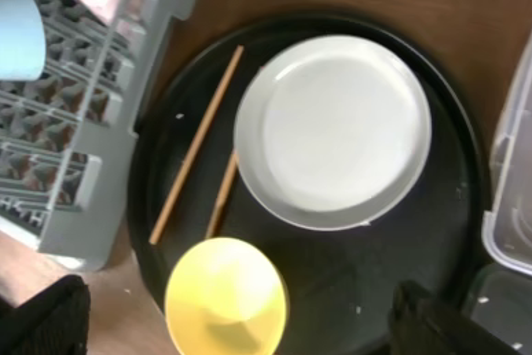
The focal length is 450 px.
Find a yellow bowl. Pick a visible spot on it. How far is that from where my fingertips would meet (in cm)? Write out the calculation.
Where the fingertips would meet: at (234, 300), depth ≈ 9.5 cm
Yellow bowl: at (226, 291), depth ≈ 44.4 cm
Forward = object depth - fingertip depth = 44.4 - 9.5 = 34.9 cm
Right of the fingertips ≈ -0.9 cm
Down from the fingertips ≈ 11.9 cm
Total distance = √(forward² + right² + down²) = √(34.9² + (-0.9)² + 11.9²) = 36.9 cm
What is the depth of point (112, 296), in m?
0.516
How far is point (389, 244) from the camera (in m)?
0.398
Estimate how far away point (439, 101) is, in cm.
39.9
